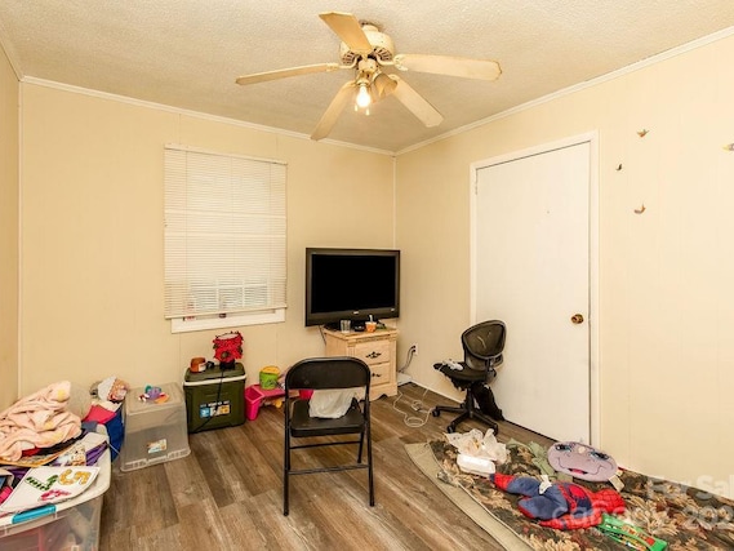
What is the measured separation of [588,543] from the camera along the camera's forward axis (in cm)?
182

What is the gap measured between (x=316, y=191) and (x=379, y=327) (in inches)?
60.6

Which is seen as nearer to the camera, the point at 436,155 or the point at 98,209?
the point at 98,209

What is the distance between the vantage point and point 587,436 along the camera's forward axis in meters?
2.67

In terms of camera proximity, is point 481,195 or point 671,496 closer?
point 671,496

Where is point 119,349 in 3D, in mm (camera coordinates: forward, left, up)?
(2945, 1936, -574)

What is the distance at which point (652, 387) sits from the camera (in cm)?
236

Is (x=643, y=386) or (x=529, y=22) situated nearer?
(x=529, y=22)

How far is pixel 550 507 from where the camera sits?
6.51ft

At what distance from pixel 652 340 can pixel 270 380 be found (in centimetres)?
290

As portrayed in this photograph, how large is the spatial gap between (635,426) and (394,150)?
3.38 meters

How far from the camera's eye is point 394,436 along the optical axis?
294 cm

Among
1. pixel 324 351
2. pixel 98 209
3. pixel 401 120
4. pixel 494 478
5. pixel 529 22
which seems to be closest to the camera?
pixel 529 22

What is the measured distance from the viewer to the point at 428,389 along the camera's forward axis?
395cm

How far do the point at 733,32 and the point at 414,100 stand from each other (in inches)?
67.6

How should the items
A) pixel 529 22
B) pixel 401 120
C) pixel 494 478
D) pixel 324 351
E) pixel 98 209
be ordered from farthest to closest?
pixel 324 351
pixel 401 120
pixel 98 209
pixel 494 478
pixel 529 22

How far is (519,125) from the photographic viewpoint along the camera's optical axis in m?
3.05

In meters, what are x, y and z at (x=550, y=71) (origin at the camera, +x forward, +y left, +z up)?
(2.47, -1.20, 1.34)

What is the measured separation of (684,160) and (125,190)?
382 centimetres

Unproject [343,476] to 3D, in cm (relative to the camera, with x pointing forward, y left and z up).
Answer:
(240, 15, -128)

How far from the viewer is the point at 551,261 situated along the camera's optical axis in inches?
113

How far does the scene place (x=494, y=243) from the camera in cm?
327

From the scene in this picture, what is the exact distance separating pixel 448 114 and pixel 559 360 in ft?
7.15
